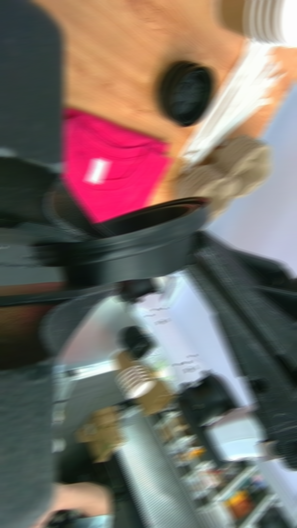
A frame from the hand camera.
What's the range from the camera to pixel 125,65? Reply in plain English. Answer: It's roughly 16.1 inches from the lens.
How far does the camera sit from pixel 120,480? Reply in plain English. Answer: Roughly 135.1 inches.
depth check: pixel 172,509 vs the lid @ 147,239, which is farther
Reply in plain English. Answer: It would be pixel 172,509.
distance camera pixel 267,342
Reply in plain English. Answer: Somewhere near 5.2 inches.
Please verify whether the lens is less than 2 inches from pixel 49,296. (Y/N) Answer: N
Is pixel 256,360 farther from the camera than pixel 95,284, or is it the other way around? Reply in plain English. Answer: Probably pixel 256,360.
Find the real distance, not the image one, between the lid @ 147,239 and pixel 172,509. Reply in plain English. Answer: Roughly 179.6 inches in a straight line.
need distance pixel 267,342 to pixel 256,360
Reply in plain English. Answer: Best guess: 0.5 inches.
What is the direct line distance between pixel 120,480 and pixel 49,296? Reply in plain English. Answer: About 171.4 inches, straight-line.
